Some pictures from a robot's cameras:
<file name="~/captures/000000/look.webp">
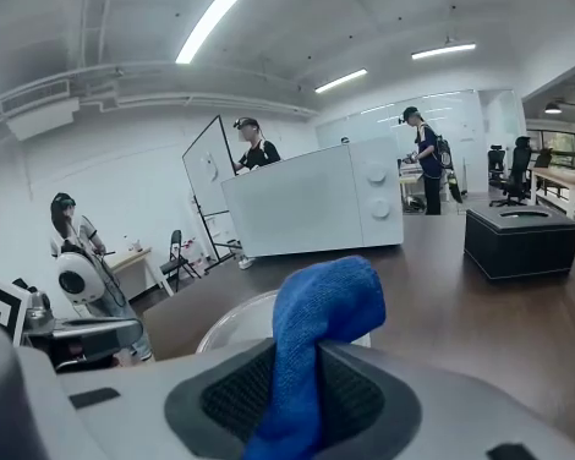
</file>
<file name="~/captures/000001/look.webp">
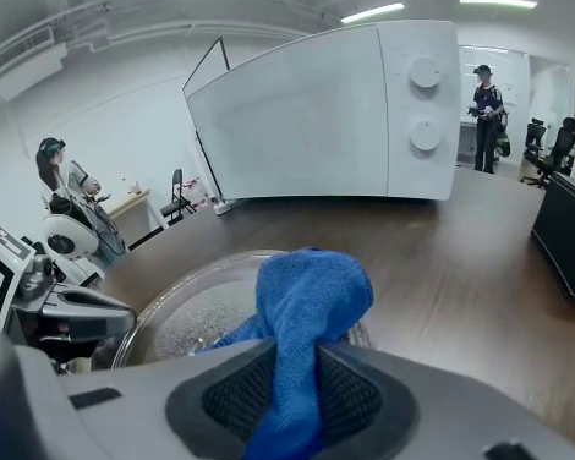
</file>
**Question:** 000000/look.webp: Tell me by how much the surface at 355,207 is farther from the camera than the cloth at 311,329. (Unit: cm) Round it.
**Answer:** 31

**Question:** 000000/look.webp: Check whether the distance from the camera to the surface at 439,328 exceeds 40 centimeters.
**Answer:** No

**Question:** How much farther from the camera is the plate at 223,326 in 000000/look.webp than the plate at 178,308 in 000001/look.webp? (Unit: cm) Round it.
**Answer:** 11

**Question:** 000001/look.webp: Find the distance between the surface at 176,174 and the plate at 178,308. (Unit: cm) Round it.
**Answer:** 251

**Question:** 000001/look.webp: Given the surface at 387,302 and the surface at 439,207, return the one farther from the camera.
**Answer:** surface at 439,207

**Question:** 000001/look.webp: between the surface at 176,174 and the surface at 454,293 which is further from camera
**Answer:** surface at 176,174

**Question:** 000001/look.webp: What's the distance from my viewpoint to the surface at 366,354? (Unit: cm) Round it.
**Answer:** 7

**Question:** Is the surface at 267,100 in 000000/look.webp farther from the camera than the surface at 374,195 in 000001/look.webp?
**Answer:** Yes

